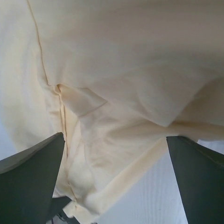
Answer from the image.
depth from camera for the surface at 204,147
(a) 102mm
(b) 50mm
a
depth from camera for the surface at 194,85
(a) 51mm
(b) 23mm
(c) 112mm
c
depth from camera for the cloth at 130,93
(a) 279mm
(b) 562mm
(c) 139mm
c
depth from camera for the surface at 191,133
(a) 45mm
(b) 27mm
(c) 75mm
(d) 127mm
d
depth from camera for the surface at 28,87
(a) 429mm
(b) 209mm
b
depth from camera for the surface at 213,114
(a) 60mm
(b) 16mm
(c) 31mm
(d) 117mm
d
